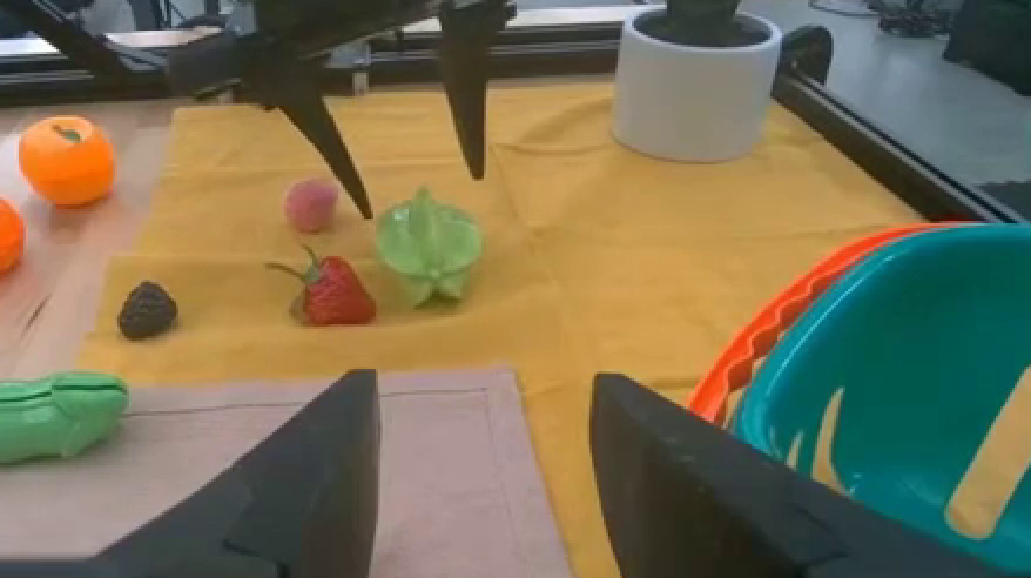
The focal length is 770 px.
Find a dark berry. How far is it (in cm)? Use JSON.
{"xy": [149, 311], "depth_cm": 35.5}
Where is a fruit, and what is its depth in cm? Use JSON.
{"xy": [332, 301], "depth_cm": 35.3}
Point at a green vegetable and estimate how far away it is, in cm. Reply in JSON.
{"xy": [8, 421], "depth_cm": 28.2}
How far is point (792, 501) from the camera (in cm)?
6.9
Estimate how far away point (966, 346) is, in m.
0.25
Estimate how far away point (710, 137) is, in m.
0.48
